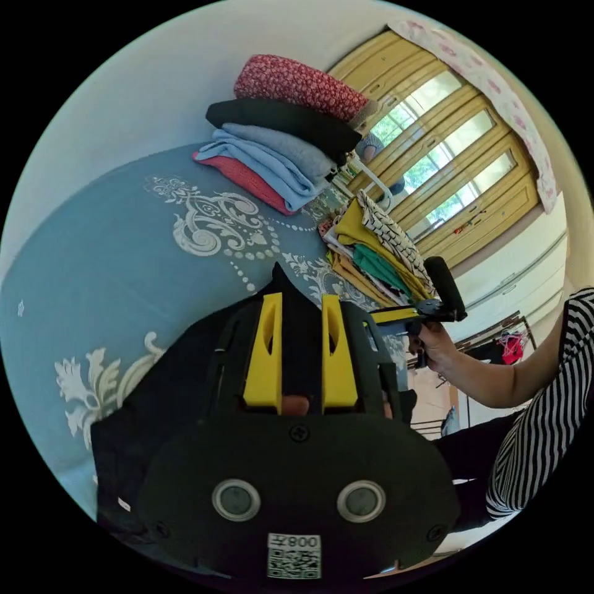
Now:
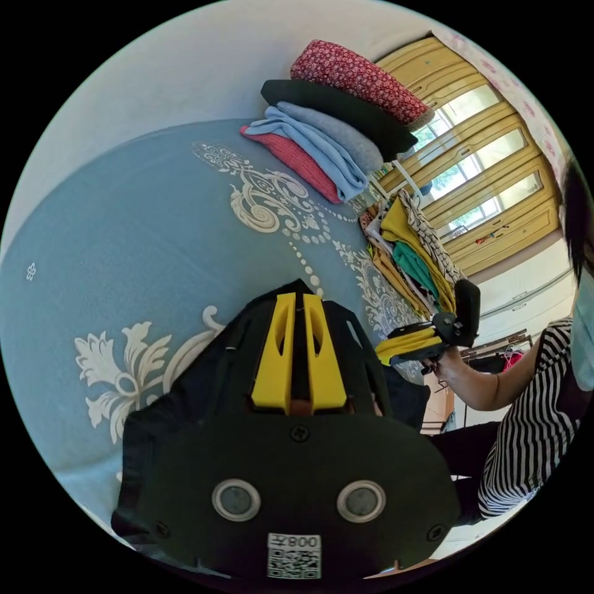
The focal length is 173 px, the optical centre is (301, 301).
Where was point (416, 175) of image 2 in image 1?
[385, 173]
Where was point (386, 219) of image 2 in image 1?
[340, 223]
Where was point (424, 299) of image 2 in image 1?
[397, 299]
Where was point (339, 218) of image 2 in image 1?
[293, 229]
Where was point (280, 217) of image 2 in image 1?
[223, 238]
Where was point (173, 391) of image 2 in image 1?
[124, 406]
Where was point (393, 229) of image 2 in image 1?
[348, 232]
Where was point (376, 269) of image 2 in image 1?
[337, 275]
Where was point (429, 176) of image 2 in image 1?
[398, 172]
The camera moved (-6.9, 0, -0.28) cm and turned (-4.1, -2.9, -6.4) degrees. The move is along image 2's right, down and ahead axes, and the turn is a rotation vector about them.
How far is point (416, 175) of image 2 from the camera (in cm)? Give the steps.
In image 1: (385, 173)
Lens distortion: too large to triangulate
Estimated depth ≈ 71.7 cm
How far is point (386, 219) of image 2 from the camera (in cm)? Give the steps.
In image 1: (340, 223)
Lens distortion: too large to triangulate
Estimated depth ≈ 35.0 cm
